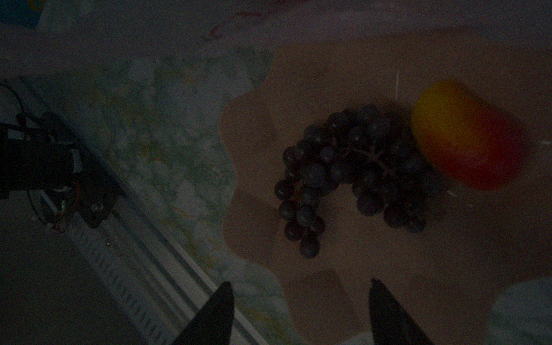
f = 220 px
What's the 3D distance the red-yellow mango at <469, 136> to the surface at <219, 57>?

Somewhere around 0.269 metres.

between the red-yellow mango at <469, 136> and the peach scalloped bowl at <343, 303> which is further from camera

Farther: the peach scalloped bowl

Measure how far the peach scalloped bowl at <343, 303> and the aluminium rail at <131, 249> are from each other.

Around 0.296 metres, point to point.

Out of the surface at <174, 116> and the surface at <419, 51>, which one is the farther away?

The surface at <174, 116> sits farther back.

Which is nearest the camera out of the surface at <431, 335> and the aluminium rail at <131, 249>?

The surface at <431, 335> is closer.

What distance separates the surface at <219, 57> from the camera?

Roughly 0.279 metres from the viewpoint.

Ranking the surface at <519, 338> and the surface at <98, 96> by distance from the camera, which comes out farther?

The surface at <98, 96> lies farther out.

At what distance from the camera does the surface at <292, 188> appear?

Close to 0.205 metres.

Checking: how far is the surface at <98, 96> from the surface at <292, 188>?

Close to 0.345 metres.

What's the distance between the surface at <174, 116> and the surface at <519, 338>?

Approximately 0.415 metres.

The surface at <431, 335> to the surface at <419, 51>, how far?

My estimate is 0.194 metres.

